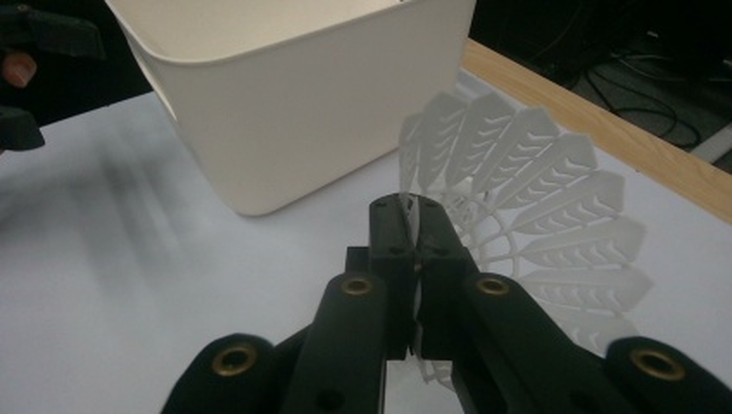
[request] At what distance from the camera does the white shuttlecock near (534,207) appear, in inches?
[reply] Roughly 6.1 in from the viewpoint.
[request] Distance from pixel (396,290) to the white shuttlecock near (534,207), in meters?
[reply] Approximately 0.099 m.
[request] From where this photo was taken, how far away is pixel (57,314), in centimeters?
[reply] It's roughly 25.9 cm from the lens.
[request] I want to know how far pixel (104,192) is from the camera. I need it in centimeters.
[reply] The depth is 33.3 cm.
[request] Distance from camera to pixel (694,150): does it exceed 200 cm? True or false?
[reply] False
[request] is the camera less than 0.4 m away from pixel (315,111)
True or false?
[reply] True
